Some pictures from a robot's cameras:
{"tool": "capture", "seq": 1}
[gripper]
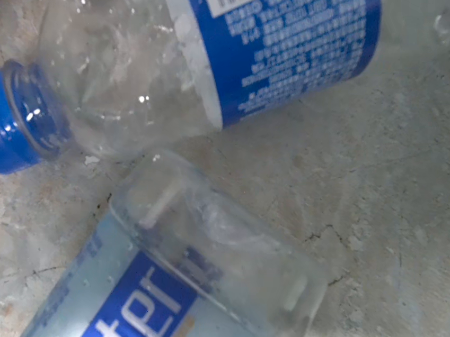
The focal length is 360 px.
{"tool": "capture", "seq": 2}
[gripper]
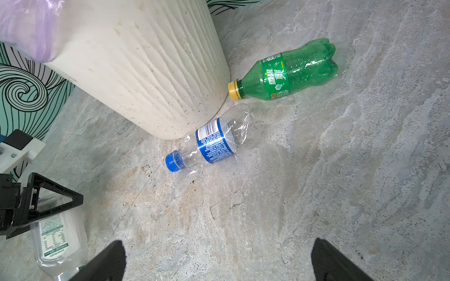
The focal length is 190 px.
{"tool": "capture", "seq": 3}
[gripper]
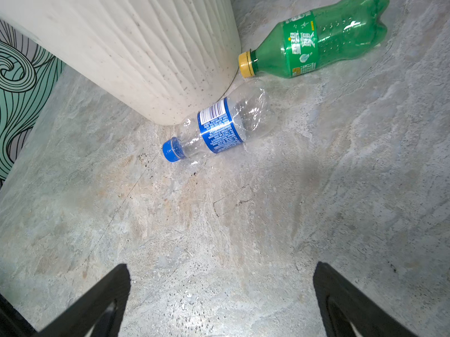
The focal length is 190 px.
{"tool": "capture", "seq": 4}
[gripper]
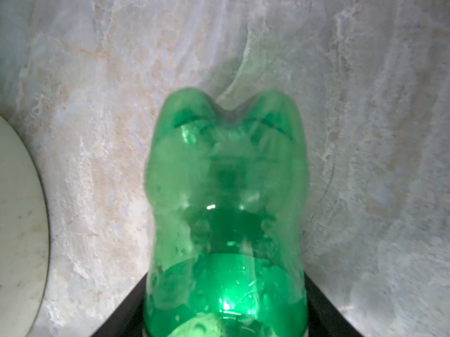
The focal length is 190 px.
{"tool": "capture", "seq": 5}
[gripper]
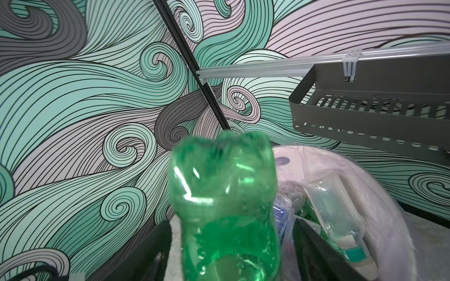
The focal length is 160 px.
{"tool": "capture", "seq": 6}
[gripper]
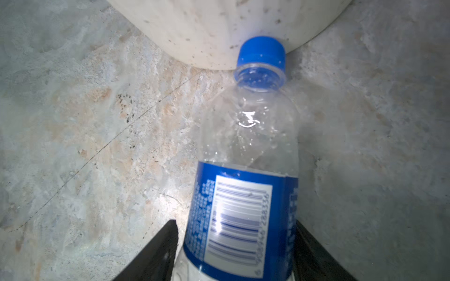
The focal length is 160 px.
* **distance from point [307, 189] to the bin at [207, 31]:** 0.112m
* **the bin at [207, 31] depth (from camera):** 0.087m
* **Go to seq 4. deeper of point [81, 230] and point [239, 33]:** Point [81, 230]
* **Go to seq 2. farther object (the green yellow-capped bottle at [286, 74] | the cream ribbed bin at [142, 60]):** The green yellow-capped bottle
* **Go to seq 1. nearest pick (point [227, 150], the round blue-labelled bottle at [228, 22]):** The round blue-labelled bottle at [228, 22]
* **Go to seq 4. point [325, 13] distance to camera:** 0.097m
